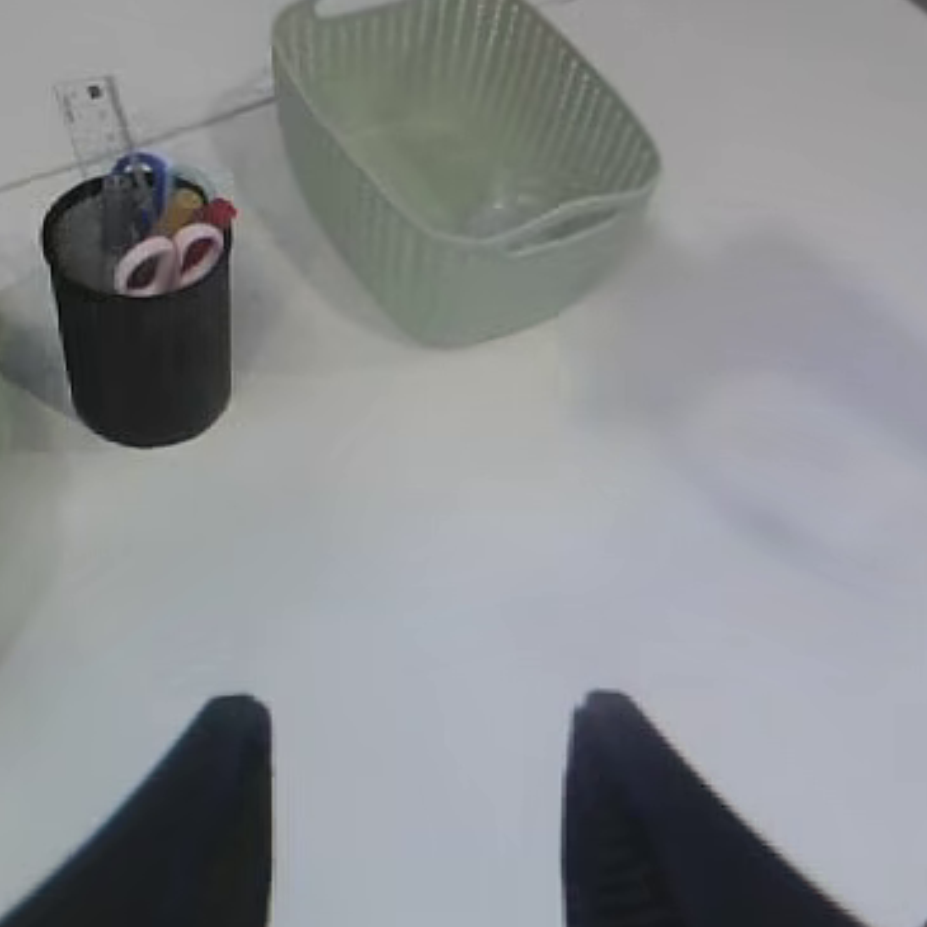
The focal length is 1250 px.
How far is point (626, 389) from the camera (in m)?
0.663
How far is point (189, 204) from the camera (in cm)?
54.9
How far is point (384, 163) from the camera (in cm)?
75.6
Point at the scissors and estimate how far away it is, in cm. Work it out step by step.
Pixel: (179, 257)
Edge pixels: (114, 280), (225, 243)
Apparent size = √((225 − 114)² + (280 − 243)²) = 117 px
Physical size ≈ 5.3 cm
Distance from the camera = focal length × physical size ÷ apparent size = 1250 × 5.3 ÷ 117 = 56.6 cm
